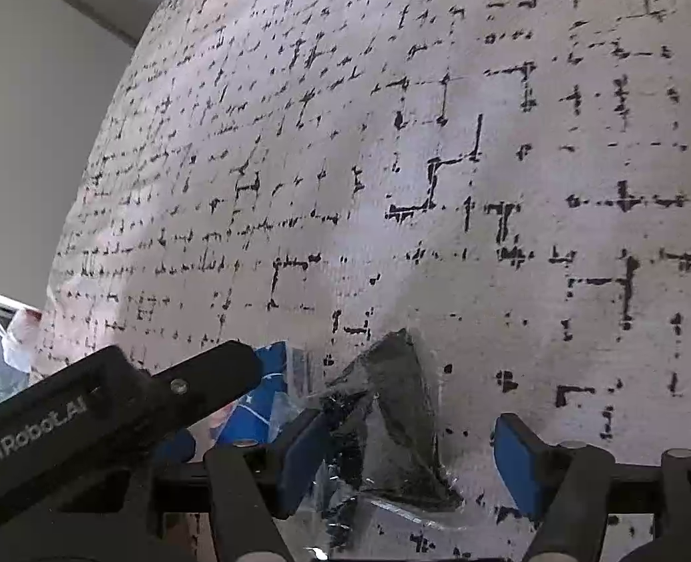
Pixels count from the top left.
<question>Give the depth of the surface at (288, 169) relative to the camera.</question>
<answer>261 mm.</answer>
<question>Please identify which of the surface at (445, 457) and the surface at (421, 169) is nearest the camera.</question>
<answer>The surface at (445, 457).</answer>
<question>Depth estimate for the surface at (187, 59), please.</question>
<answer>425 mm.</answer>
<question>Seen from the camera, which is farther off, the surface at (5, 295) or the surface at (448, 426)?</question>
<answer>The surface at (5, 295).</answer>
